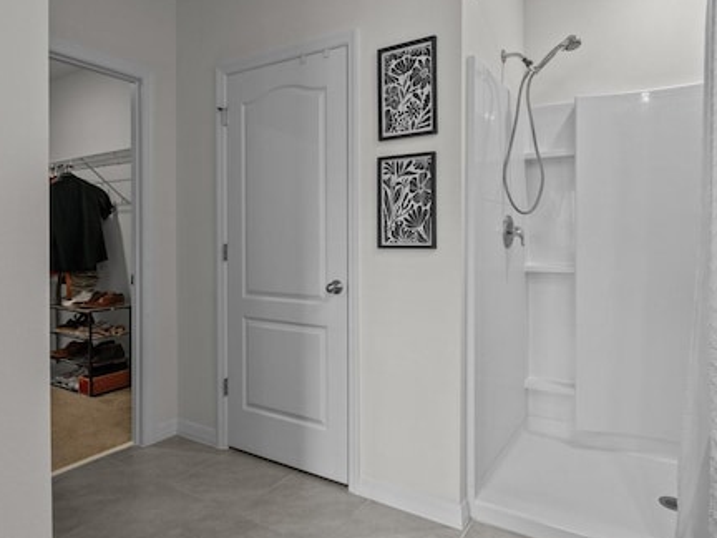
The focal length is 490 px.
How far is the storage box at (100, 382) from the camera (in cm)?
363.3
